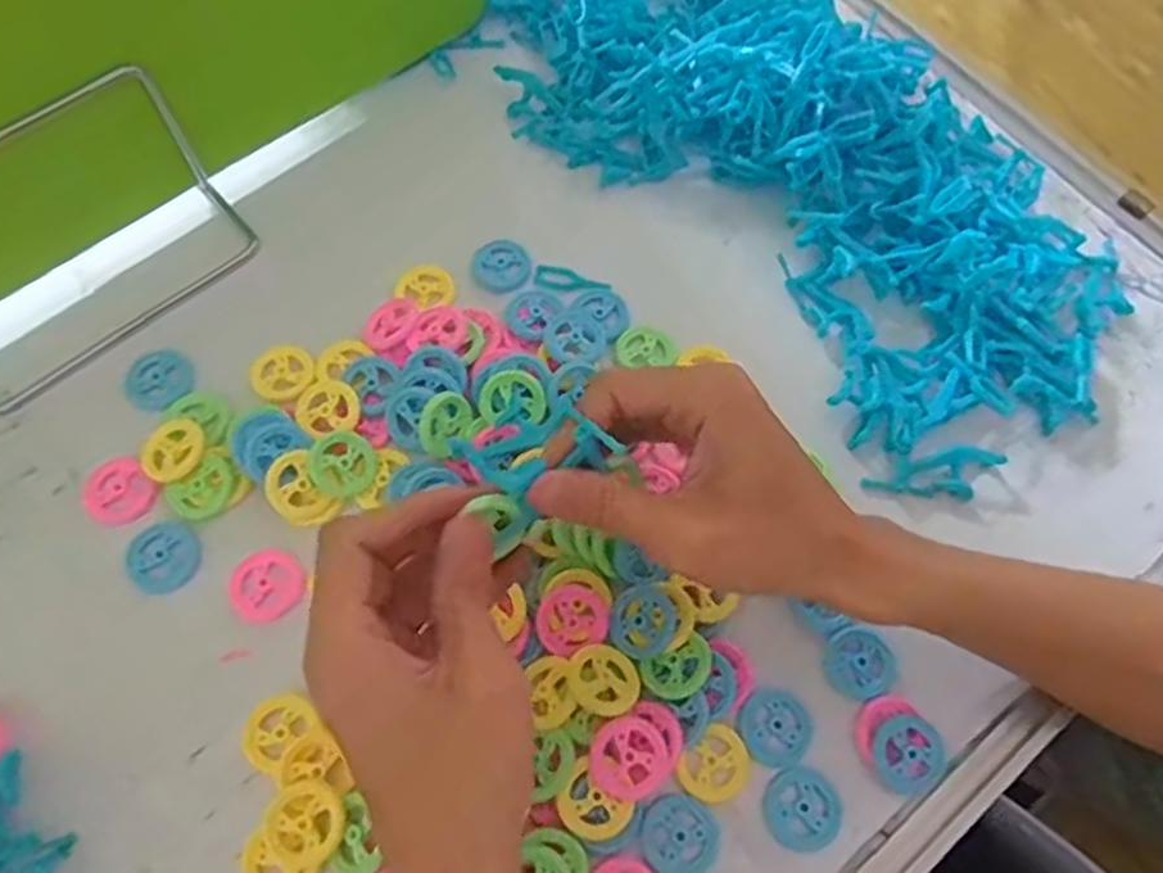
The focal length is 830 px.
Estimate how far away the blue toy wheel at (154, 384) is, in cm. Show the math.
Opposite edges: (122, 383), (195, 382)
Actual span ≈ 3.5 cm
Apparent span = sqrt((195 - 122)^2 + (383 - 382)^2) = 73 px
Depth = focal length * actual span / apparent span = 830 * 3.5 / 73 = 39.8 cm
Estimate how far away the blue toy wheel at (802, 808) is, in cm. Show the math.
Opposite edges: (802, 765), (802, 852)
Actual span ≈ 3.5 cm
Apparent span = 852 - 765 = 87 px
Depth = focal length * actual span / apparent span = 830 * 3.5 / 87 = 33.4 cm
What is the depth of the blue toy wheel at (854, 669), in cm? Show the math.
Opposite edges: (859, 626), (859, 701)
Actual span ≈ 3.2 cm
Apparent span = 701 - 626 = 75 px
Depth = focal length * actual span / apparent span = 830 * 3.2 / 75 = 35.4 cm
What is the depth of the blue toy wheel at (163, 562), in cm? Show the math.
Opposite edges: (124, 557), (202, 557)
Actual span ≈ 3.4 cm
Apparent span = 202 - 124 = 78 px
Depth = focal length * actual span / apparent span = 830 * 3.4 / 78 = 36.2 cm
